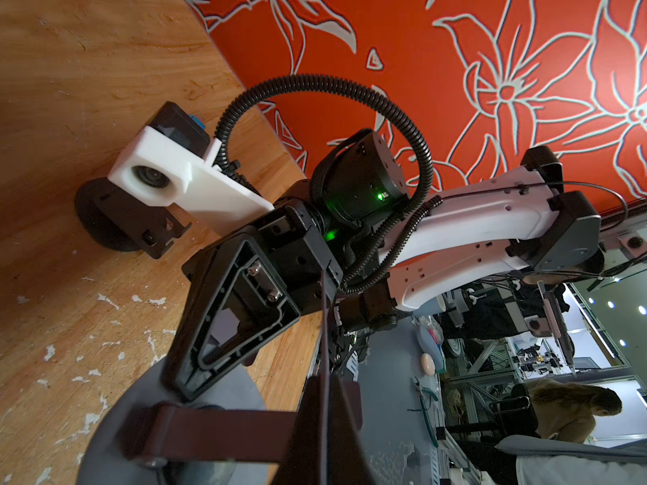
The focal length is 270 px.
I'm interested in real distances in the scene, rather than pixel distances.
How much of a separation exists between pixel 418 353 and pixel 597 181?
60.7cm

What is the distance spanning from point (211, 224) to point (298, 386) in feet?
1.015

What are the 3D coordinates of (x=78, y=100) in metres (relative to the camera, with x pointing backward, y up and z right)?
(-0.302, 0.150, -0.276)

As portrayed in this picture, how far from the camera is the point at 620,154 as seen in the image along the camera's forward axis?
0.563 metres

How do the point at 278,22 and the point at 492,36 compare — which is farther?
the point at 278,22

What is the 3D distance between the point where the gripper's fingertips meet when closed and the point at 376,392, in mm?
559

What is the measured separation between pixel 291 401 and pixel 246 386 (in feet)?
0.887

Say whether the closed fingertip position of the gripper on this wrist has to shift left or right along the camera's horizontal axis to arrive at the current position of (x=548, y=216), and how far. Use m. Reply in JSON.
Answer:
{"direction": "right", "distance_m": 0.247}

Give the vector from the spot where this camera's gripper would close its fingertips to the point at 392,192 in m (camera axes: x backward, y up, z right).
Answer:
(-0.110, 0.084, 0.052)

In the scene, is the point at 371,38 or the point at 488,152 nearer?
the point at 371,38

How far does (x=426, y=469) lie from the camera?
635mm

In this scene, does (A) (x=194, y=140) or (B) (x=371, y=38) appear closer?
(A) (x=194, y=140)

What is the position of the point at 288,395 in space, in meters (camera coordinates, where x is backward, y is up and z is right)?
(-0.392, -0.203, -0.050)

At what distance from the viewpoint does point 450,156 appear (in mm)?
648

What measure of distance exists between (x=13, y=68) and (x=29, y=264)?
0.627 ft

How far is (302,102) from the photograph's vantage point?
668 millimetres

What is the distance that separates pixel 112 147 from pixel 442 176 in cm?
65.7

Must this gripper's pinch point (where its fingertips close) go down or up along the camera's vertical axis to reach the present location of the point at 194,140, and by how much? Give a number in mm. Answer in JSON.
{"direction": "up", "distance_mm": 105}

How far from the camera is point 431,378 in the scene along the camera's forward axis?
86.1 cm

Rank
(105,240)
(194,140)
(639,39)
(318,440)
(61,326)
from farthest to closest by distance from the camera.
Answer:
(639,39) > (105,240) > (61,326) > (194,140) > (318,440)

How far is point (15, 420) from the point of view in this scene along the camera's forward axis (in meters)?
0.194

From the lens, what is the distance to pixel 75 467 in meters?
0.209

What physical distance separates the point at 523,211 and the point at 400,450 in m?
0.520

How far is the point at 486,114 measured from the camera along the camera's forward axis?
0.583 m

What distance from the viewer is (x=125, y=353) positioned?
0.257 metres

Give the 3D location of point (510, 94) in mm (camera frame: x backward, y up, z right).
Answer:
(-553, 287, 387)

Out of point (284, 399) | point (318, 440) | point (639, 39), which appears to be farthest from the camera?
point (639, 39)
